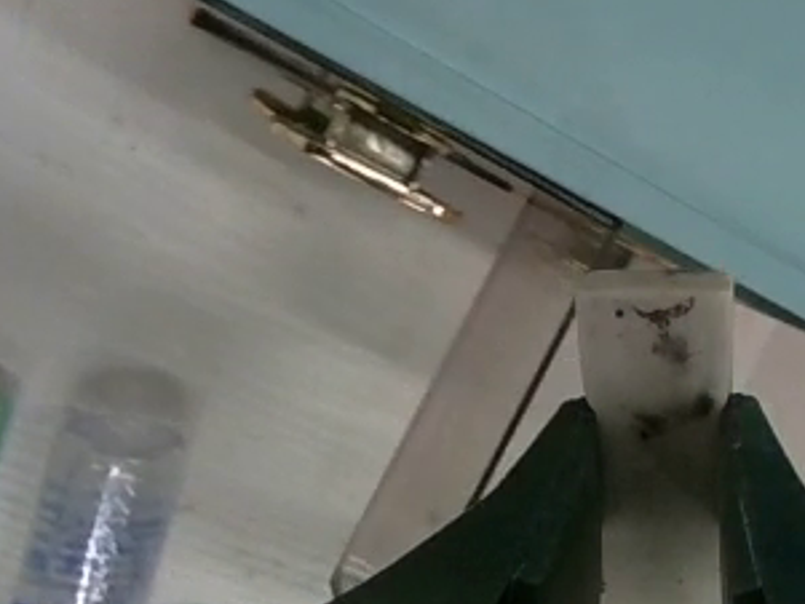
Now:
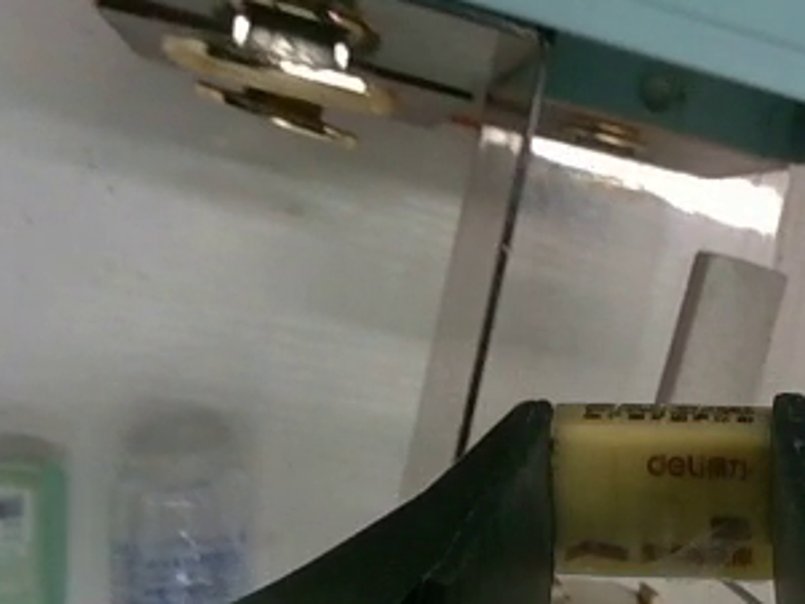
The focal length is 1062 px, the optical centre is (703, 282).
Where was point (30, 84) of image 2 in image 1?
[82, 29]
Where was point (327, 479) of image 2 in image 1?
[260, 465]
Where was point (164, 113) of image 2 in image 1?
[202, 89]
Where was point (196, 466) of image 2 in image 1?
[140, 425]
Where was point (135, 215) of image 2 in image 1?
[148, 178]
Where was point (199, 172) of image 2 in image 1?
[220, 152]
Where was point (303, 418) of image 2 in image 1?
[254, 403]
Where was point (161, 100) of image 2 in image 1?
[203, 76]
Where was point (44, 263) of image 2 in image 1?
[47, 202]
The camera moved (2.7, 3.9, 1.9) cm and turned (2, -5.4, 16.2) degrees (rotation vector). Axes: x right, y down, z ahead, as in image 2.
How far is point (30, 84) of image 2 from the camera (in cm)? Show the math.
Match in image 1: (82, 29)
Lens distortion: too large to triangulate
Depth by eye ≈ 26.9 cm
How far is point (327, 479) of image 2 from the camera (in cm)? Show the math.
Match in image 1: (260, 465)
Lens distortion: small
Corrected for the turn = (260, 465) rotated by (-2, 5.4, -16.2) degrees = (440, 597)
Disparity in y = 597 − 479 = 118 px
Pixels from centre = 597 − 282 = 315 px
Depth = (focal length × move down − pixels from centre × move ahead) / disparity = (1062 × 3.9 − 315 × 1.9) / 118 = (4141.8 − 598.5) / 118 = 3543.3 / 118 = 30.0 cm
